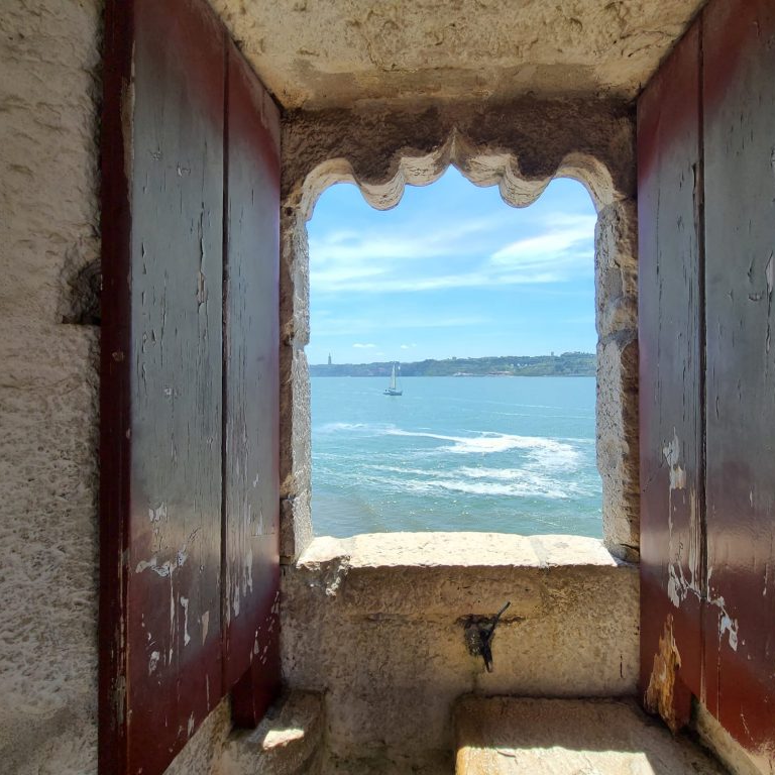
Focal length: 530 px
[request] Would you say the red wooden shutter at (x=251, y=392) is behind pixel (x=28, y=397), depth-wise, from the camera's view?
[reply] yes
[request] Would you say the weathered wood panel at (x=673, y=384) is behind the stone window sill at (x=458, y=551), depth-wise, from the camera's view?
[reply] no
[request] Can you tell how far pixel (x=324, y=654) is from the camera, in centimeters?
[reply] 136.0
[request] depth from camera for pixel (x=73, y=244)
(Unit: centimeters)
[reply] 76.8
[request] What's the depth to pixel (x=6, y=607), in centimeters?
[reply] 73.6
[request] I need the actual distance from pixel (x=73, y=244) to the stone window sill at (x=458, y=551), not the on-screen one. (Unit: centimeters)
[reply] 109.6
